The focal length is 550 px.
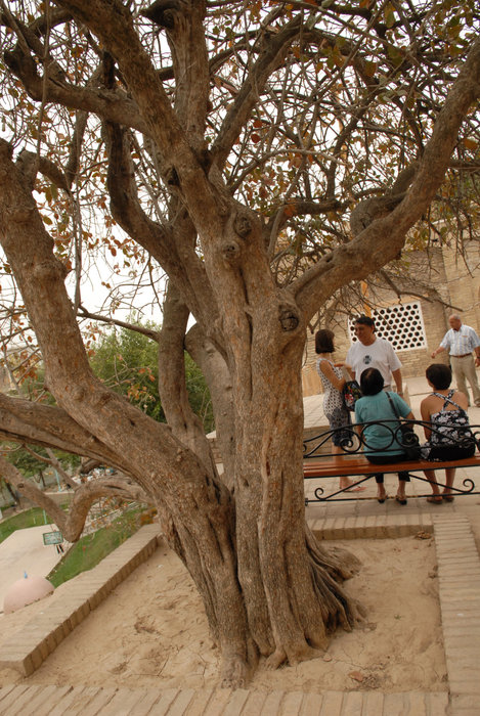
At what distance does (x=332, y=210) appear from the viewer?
16.4ft

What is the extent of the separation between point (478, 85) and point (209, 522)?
9.77ft

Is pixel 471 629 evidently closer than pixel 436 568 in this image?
Yes

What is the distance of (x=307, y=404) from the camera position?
44.3 feet

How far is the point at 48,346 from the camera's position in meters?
3.24

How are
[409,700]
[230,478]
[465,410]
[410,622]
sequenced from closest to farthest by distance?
[409,700]
[410,622]
[230,478]
[465,410]

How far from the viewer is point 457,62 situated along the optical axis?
4.59 metres

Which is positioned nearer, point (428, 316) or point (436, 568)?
point (436, 568)

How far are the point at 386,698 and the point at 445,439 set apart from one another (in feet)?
9.07

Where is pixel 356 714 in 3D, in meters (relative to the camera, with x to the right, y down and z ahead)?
(0.51, 1.56, 2.41)

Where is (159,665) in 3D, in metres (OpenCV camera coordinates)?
(-0.48, 1.84, 3.29)

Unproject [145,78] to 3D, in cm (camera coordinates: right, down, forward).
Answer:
(-52, -156, 307)

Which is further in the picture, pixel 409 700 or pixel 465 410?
pixel 465 410

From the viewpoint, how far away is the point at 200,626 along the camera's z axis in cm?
370

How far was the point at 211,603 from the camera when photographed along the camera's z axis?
3.36 meters

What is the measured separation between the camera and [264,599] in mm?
3156

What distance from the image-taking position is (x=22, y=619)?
5336 mm

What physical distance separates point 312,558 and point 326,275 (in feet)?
5.94

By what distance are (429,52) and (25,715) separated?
231 inches

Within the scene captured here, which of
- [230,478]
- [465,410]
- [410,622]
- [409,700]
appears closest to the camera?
[409,700]

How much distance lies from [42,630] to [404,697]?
2.42 metres

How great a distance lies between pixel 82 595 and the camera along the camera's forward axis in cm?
418

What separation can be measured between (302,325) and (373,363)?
297 centimetres
